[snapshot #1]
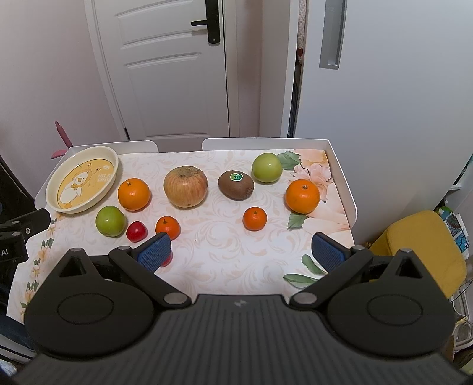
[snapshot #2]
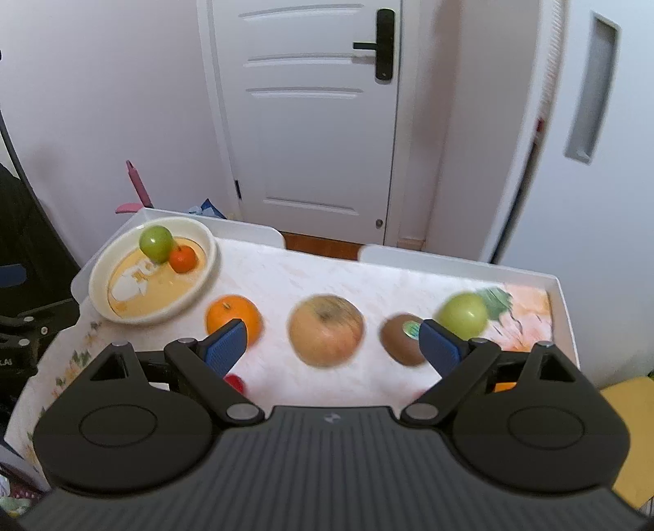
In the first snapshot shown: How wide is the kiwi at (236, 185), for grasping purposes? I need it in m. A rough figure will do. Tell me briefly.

Probably around 0.07 meters.

